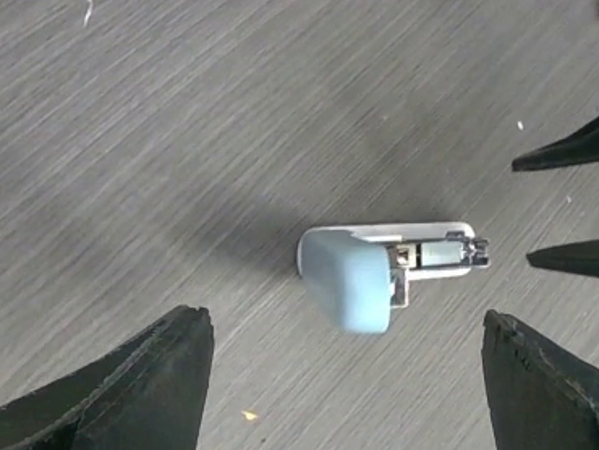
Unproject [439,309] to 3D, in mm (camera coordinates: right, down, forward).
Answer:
(79, 48, 349)

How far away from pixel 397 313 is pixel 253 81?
5.54 inches

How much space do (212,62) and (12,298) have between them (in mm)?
129

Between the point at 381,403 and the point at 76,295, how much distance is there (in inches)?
6.48

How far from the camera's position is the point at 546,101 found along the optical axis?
37.6 centimetres

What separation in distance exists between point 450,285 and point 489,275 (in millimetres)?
29

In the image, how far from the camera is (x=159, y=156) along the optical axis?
28.1 cm

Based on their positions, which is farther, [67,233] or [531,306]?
[531,306]

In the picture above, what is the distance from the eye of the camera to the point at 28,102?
0.847 feet

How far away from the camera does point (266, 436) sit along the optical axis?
308 mm

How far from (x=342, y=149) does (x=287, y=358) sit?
0.350ft

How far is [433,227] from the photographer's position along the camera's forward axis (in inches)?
13.10

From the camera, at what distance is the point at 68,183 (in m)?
0.266

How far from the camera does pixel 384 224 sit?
13.01 inches

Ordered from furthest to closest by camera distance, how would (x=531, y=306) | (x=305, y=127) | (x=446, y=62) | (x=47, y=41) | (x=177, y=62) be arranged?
(x=531, y=306) → (x=446, y=62) → (x=305, y=127) → (x=177, y=62) → (x=47, y=41)

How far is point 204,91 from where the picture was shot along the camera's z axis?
0.943 ft

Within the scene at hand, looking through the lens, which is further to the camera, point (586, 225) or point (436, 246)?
point (586, 225)

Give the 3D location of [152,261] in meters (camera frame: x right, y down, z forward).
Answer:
(-0.063, 0.016, 0.281)

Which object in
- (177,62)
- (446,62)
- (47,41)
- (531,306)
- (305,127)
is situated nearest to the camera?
(47,41)

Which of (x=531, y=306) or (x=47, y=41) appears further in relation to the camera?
(x=531, y=306)

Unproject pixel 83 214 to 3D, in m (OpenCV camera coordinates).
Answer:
(-0.088, -0.004, 0.269)

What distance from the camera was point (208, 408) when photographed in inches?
11.61

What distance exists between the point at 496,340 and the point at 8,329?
0.201 meters
